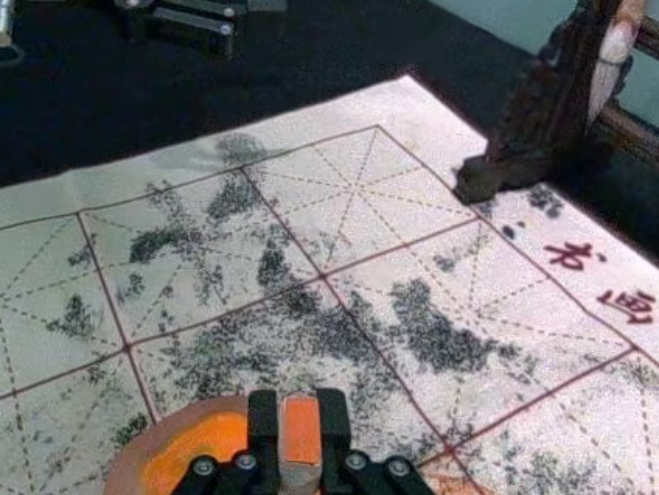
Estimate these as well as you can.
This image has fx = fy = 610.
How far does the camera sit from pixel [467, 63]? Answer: 46.5 centimetres
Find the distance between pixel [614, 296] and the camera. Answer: 30.3 centimetres
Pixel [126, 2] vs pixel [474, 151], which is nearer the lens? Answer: pixel [126, 2]
